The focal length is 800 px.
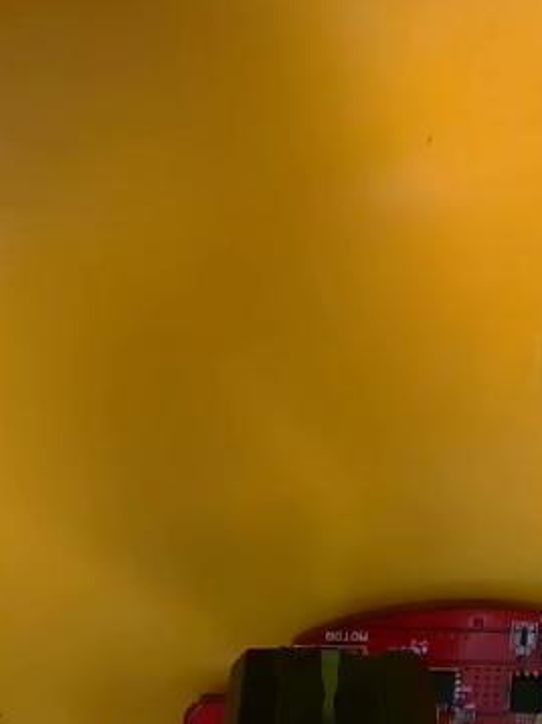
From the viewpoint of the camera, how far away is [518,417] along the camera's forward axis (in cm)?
9.8

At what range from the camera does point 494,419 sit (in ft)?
0.32

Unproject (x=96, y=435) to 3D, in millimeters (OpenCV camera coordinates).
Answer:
(-22, 9, 102)

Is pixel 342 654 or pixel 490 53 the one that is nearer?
pixel 490 53

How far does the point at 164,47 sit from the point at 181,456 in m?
0.05

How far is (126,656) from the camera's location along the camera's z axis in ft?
0.40

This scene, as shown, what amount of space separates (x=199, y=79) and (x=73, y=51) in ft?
0.04

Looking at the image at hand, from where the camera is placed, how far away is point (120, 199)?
0.286 feet

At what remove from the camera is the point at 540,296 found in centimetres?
9.0

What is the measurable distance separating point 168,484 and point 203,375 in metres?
0.02

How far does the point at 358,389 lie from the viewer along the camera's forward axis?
0.10 metres

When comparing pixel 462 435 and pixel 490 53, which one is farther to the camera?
pixel 462 435

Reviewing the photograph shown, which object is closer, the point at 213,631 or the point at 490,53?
the point at 490,53

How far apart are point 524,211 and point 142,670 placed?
0.282 ft

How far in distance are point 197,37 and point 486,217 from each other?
0.04 meters

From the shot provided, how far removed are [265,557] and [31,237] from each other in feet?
0.17

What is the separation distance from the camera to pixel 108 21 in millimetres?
78

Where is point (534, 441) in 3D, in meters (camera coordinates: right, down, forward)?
(0.033, 0.010, 0.100)

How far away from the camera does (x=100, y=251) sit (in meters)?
0.09

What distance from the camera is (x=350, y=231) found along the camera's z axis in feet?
0.29

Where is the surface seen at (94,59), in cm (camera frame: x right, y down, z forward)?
(-1.8, -3.1, 8.0)
